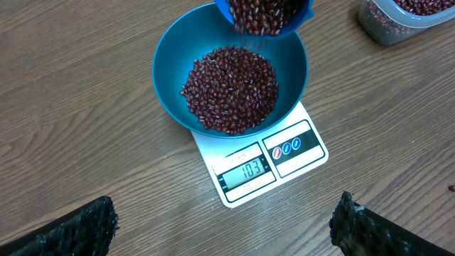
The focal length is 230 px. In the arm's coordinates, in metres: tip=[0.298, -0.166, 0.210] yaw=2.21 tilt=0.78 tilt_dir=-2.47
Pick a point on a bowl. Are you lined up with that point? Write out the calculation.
Bowl: at (200, 33)
Spot straight below the gripper: (231, 207)
Offset right in the image ≈ -0.041 m
Offset up in the image ≈ 0.211 m
Image right, in the arm's axes = (cos(yaw), sin(yaw)) = (cos(2.21), sin(2.21)) = (-0.597, 0.803)
Image up, in the arm's axes = (-sin(yaw), cos(yaw)) = (-0.803, -0.597)
Move = offset right × image right + offset up × image up = -0.041 × (-0.597, 0.803) + 0.211 × (-0.803, -0.597) = (-0.145, -0.159) m
Goal = tip + move = (0.298, -0.166) + (-0.145, -0.159) = (0.153, -0.325) m
Length of the move = √((-0.145)² + (-0.159)²) = 0.215 m
Lined up (within 0.02 m)? 0.215 ≥ 0.02, so no
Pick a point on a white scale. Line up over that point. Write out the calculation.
White scale: at (253, 163)
Spot straight below the gripper: (231, 207)
Offset right in the image ≈ 0.028 m
Offset up in the image ≈ 0.055 m
Image right, in the arm's axes = (cos(yaw), sin(yaw)) = (cos(2.21), sin(2.21)) = (-0.597, 0.803)
Image up, in the arm's axes = (-sin(yaw), cos(yaw)) = (-0.803, -0.597)
Move = offset right × image right + offset up × image up = 0.028 × (-0.597, 0.803) + 0.055 × (-0.803, -0.597) = (-0.061, -0.010) m
Goal = tip + move = (0.298, -0.166) + (-0.061, -0.010) = (0.237, -0.176) m
Length of the move = √((-0.061)² + (-0.010)²) = 0.062 m
Lined up before moving (within 0.02 m)? 0.062 ≥ 0.02, so no
